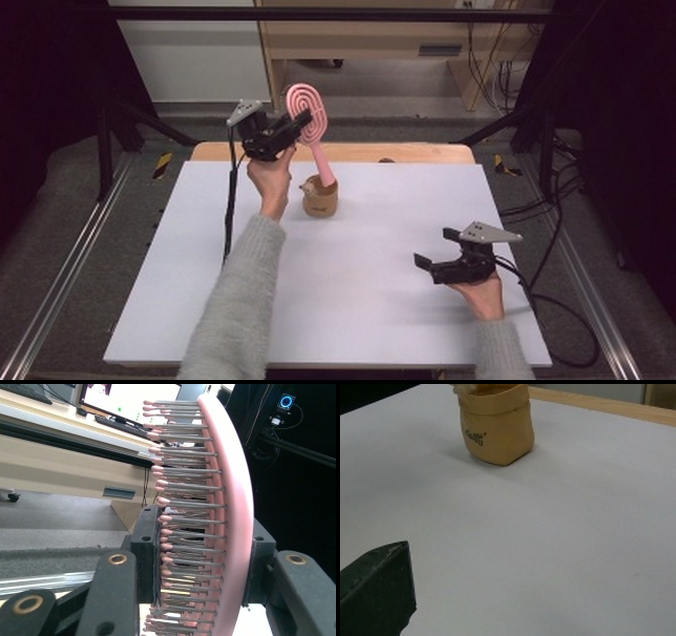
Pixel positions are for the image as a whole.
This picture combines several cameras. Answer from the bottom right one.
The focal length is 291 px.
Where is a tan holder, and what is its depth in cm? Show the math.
Position in the image: (499, 418)
Edges: (461, 423), (530, 416)
Size in pixels = sqrt((530 - 461)^2 + (423 - 416)^2) = 69 px
Actual size ≈ 7.4 cm
Depth = focal length * actual size / size in pixels = 291 * 7.4 / 69 = 31.2 cm
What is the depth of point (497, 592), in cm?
19.9
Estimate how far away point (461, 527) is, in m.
0.256
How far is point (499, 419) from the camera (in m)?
0.288
